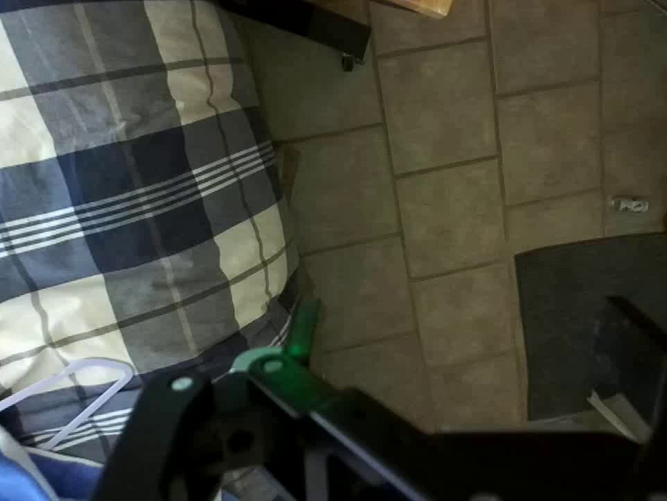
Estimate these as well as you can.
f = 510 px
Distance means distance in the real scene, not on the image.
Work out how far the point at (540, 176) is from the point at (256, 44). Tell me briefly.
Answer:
Approximately 0.84 meters.
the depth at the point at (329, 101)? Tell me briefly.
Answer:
Somewhere near 1.30 meters.
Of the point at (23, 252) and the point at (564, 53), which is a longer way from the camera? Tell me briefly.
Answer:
Looks like the point at (564, 53).
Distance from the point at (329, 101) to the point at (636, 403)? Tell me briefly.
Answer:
~1.25 meters
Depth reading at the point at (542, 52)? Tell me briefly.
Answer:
Estimated at 1.32 meters.
